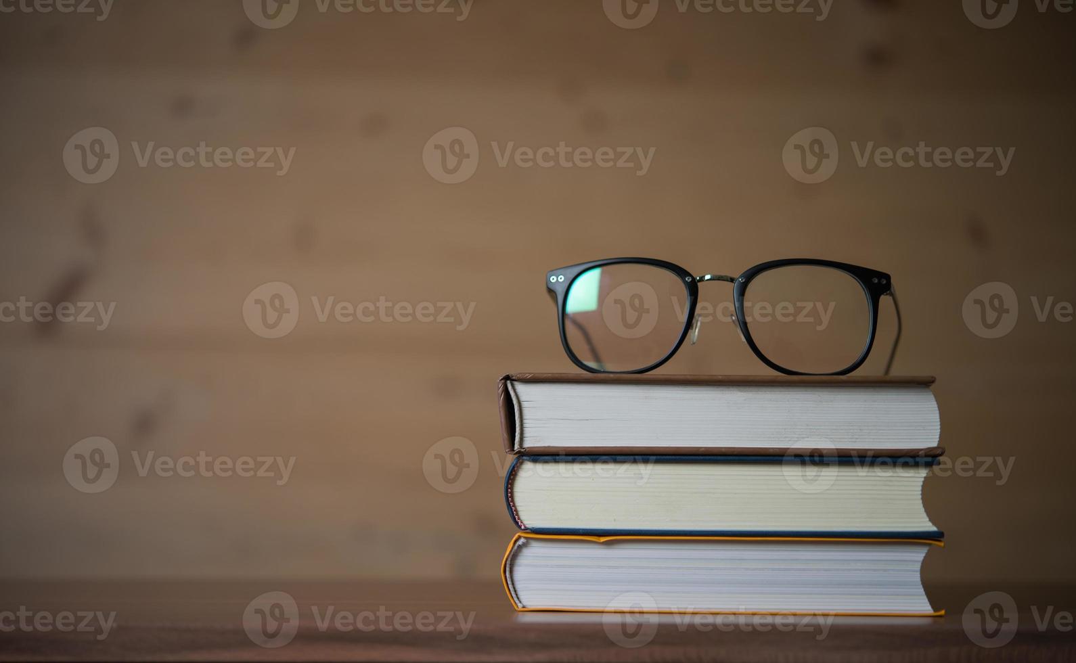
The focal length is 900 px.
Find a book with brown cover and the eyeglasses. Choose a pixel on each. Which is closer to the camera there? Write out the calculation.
Book with brown cover: pixel (671, 379), depth ~ 32.8 cm
Eyeglasses: pixel (758, 307), depth ~ 40.0 cm
Comparison: 32.8 < 40.0
Closer: book with brown cover
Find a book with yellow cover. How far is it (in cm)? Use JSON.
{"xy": [718, 575], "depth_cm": 32.1}
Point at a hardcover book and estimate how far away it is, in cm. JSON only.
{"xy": [718, 415], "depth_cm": 33.0}
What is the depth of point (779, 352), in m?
0.409
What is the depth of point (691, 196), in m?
0.490
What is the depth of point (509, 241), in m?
0.485
